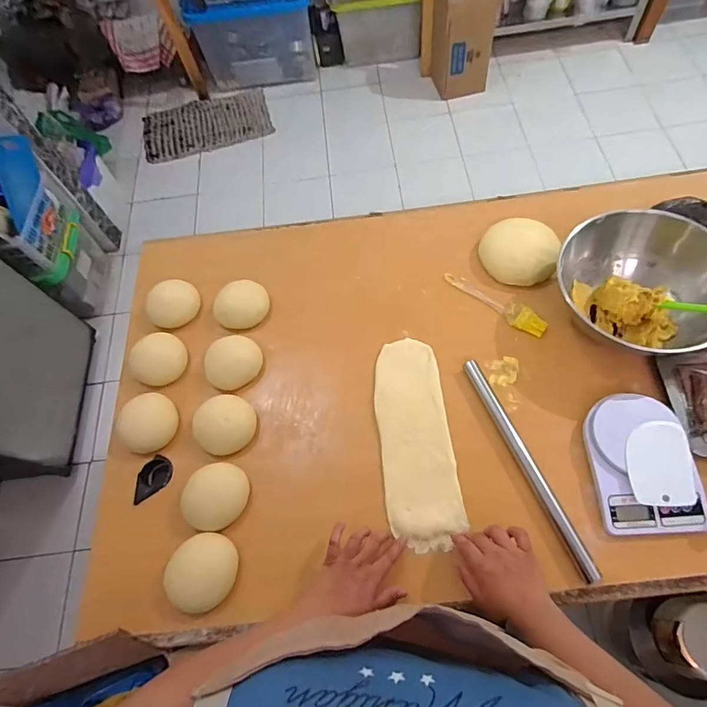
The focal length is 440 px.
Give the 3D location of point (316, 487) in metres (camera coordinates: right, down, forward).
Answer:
(-0.057, 0.211, 0.680)

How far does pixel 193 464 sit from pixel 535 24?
8.150 ft

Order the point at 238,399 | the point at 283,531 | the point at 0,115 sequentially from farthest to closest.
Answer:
the point at 0,115
the point at 238,399
the point at 283,531

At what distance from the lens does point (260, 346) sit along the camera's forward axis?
794 millimetres

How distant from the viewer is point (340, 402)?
737mm

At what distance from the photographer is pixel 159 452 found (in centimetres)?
72.4

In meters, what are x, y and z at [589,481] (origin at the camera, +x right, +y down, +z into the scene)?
(0.345, 0.187, 0.614)

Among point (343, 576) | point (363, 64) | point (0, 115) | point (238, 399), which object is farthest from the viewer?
point (363, 64)

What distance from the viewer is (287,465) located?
0.698m

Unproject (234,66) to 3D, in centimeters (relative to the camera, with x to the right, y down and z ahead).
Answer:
(-56.7, -137.7, 227.3)

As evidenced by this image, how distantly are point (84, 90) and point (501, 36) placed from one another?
2006 mm

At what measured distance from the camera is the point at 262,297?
819 mm

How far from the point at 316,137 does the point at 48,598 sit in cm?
205.6

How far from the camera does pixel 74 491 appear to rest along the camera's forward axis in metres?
1.476

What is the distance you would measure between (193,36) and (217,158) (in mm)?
578

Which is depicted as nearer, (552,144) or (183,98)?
(552,144)

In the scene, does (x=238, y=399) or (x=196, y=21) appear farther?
(x=196, y=21)

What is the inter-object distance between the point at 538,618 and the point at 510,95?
7.374 ft

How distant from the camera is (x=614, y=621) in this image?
1.054 m

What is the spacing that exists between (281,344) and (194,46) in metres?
2.109

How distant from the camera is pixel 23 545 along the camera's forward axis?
1.447m

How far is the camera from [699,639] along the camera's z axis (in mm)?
803

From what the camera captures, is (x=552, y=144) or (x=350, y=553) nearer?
(x=350, y=553)
